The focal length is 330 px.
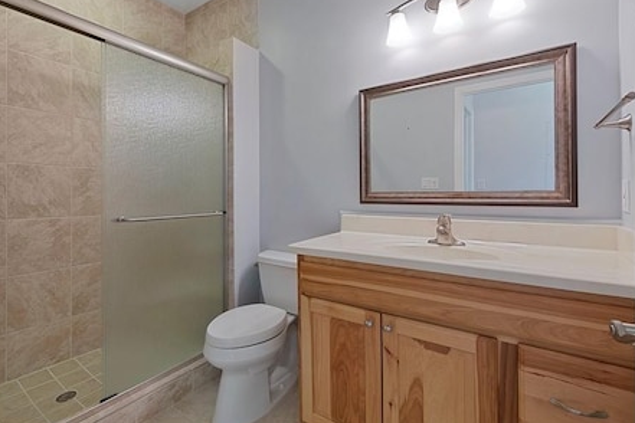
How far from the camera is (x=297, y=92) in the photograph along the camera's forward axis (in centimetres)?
197

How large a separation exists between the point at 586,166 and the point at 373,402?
114 centimetres

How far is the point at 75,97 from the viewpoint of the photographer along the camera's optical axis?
1.88 m

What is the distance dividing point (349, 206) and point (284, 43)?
3.53 ft

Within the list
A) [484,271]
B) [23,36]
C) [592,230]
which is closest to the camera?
[484,271]

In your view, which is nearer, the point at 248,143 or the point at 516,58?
the point at 516,58

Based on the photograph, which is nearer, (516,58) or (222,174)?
(516,58)

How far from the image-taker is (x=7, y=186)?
1.62 meters

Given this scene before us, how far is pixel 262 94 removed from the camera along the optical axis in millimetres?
2116

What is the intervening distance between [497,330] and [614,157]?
799 mm

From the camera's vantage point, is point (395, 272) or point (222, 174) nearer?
point (395, 272)

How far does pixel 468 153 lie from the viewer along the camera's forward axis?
5.07ft

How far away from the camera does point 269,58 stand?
205 cm

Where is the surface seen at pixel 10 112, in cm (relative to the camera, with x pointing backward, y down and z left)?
(-159, -54, 169)

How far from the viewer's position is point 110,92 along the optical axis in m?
1.36

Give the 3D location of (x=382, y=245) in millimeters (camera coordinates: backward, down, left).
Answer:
(-1455, 134, -250)

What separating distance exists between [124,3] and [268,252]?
1.90 meters

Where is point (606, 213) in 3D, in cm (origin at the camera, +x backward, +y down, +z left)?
(-134, 0, -100)

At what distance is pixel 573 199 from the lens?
1375 millimetres

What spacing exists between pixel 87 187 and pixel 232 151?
3.24 feet

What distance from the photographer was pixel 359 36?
1.76 m

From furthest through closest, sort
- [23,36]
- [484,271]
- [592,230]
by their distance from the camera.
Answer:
[23,36] → [592,230] → [484,271]

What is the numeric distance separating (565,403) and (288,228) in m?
1.41
